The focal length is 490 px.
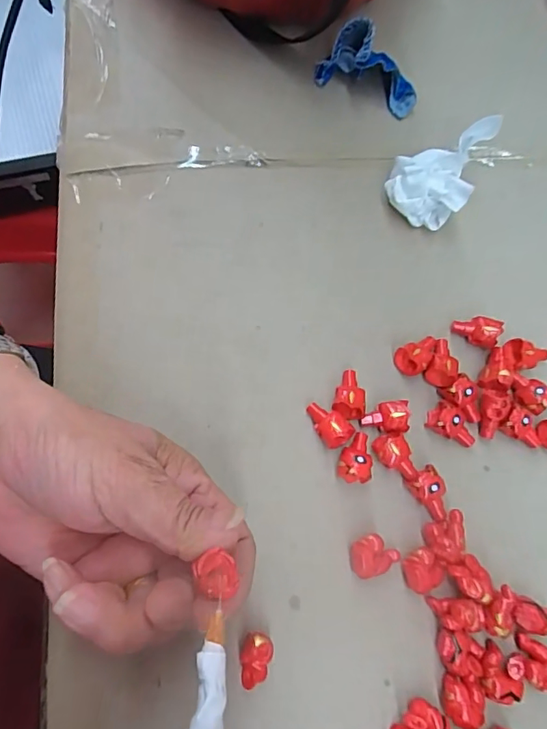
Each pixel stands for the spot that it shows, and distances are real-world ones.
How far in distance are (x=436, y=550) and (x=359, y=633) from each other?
0.054 m

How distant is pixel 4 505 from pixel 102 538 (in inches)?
1.65

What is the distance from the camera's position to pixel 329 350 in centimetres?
27.6

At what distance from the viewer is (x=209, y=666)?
140 mm

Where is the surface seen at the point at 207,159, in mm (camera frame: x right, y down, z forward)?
(-43, -132, 309)

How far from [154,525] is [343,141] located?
27.1 centimetres

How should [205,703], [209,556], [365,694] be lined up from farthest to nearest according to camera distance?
[365,694] > [209,556] > [205,703]

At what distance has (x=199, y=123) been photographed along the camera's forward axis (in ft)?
1.029

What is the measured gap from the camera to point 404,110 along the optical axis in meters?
0.347

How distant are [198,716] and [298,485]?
0.132m

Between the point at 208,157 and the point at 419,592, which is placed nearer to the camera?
the point at 419,592

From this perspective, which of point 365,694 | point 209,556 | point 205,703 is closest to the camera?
point 205,703

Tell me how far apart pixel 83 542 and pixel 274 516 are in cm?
9.4

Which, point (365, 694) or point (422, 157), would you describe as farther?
point (422, 157)

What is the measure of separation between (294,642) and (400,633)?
0.165ft

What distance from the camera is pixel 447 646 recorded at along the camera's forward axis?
0.230 meters

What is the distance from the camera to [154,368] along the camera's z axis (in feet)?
0.871

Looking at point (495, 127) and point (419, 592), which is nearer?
point (419, 592)

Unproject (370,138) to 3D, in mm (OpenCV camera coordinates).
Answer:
(64, -152, 331)

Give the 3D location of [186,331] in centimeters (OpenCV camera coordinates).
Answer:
(-5.0, -1.9, 27.5)

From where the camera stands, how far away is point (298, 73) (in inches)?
13.60

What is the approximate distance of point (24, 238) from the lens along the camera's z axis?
0.582m

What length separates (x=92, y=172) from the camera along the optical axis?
29.9cm
